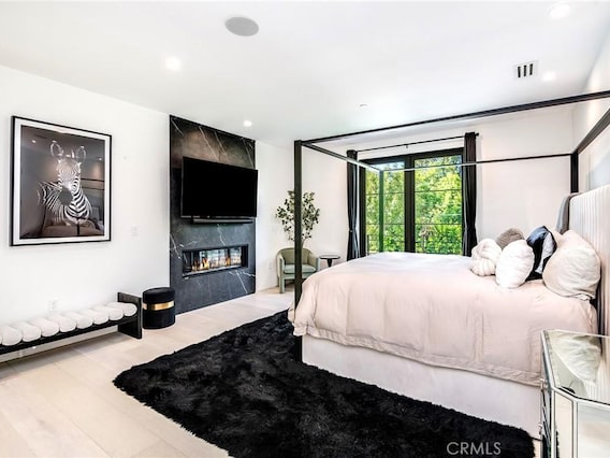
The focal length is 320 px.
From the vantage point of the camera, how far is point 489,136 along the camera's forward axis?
179 inches

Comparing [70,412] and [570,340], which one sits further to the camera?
[70,412]

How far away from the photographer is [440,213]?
4.97 metres

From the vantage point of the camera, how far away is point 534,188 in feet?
13.9

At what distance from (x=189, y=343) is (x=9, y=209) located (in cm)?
203

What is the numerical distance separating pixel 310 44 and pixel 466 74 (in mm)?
1593

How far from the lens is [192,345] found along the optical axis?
3.19 meters

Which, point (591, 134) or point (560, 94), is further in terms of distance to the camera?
point (560, 94)

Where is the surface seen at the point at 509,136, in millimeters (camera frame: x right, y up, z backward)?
(2903, 1314, -4411)

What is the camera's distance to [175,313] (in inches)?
165

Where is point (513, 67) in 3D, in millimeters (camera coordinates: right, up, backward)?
(1920, 1483, -2858)

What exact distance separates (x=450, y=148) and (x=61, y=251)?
5.23 m

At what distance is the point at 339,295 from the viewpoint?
2.46 meters

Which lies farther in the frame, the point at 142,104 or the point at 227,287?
the point at 227,287

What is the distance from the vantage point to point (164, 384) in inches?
94.9

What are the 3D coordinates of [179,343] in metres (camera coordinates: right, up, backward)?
(-1.29, -1.18, -3.29)

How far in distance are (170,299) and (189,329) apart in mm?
434

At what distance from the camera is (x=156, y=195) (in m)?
4.13

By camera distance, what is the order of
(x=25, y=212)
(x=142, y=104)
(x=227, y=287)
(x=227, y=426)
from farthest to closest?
(x=227, y=287) > (x=142, y=104) > (x=25, y=212) > (x=227, y=426)

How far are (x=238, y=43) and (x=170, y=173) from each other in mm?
2314

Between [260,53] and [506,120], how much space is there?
368cm

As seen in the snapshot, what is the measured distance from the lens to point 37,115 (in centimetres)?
308

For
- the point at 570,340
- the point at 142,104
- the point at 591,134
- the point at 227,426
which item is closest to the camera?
the point at 570,340
